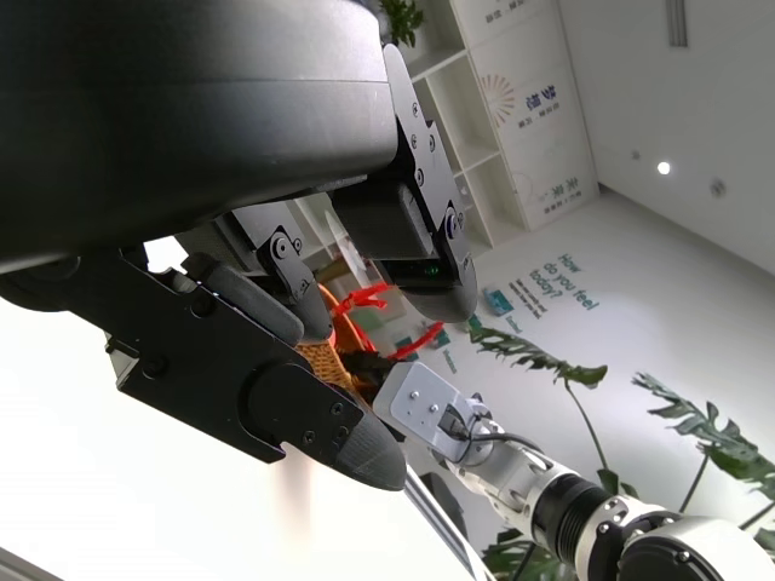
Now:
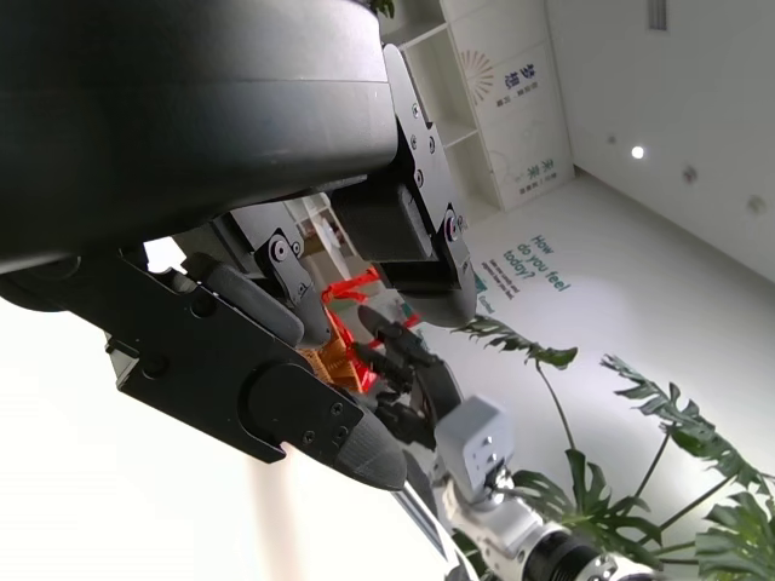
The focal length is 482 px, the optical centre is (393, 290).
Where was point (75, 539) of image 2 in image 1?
[115, 516]
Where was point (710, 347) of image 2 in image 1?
[749, 365]
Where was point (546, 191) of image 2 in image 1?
[571, 210]
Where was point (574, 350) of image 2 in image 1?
[604, 368]
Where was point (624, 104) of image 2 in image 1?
[647, 121]
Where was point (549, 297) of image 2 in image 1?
[577, 315]
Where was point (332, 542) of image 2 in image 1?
[356, 548]
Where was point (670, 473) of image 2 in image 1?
[712, 496]
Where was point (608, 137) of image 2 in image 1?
[632, 153]
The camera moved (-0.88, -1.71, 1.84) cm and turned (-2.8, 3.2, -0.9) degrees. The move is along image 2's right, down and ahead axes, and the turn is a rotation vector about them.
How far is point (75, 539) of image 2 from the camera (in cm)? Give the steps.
Match in image 1: (115, 516)
Lens distortion: small
Corrected for the turn = (115, 516) rotated by (2.8, -3.2, 0.9) degrees = (81, 490)
Disparity in y = 490 - 539 = -49 px
Pixels from centre = 490 - 290 = 200 px
Depth = (focal length * move down - pixels from centre * move ahead) / disparity = (482 * (-1.71) - 200 * 1.84) / (-49) = (-824.22 - 368) / (-49) = -1192.22 / (-49) = 24.3 cm
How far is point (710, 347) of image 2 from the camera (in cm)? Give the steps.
Match in image 1: (749, 365)
Lens distortion: small
Corrected for the turn = (749, 365) rotated by (2.8, -3.2, 0.9) degrees = (706, 344)
Disparity in x = 706 - 710 = -4 px, too small to triangulate
Estimated depth ~ 263.1 cm
